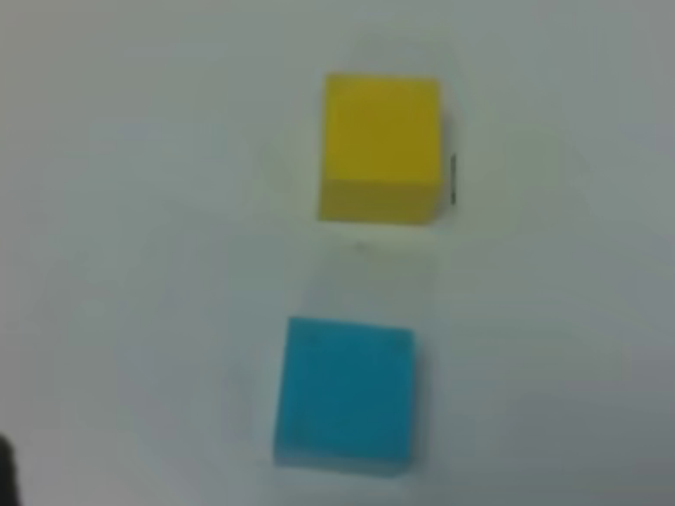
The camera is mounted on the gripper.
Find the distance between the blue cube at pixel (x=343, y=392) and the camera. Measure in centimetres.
30.7 centimetres

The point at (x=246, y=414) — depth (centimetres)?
33.9 centimetres

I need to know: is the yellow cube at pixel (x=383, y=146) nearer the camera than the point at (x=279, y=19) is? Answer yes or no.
yes

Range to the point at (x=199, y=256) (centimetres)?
35.8 centimetres

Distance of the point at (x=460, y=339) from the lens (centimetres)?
35.2 centimetres

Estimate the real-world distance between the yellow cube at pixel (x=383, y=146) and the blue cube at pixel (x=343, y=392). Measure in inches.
3.2 inches

